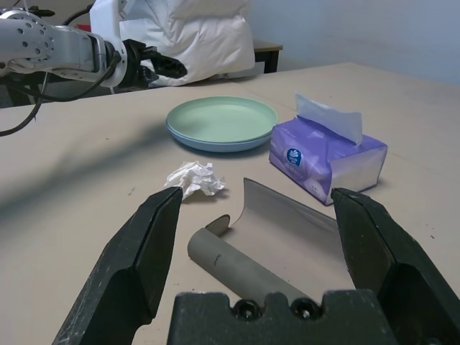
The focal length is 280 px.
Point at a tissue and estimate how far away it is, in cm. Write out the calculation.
Position in the image: (194, 176)
Endpoints: (165, 183), (214, 176)
Span in the image = sqrt((214 - 165)^2 + (183 - 176)^2) = 49 px
Real span ≈ 5.7 cm
Distance = focal length * real span / span in the image = 280 * 5.7 / 49 = 32.6 cm
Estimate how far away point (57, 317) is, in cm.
20.6
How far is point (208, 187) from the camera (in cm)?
32.4
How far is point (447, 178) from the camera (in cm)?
39.4
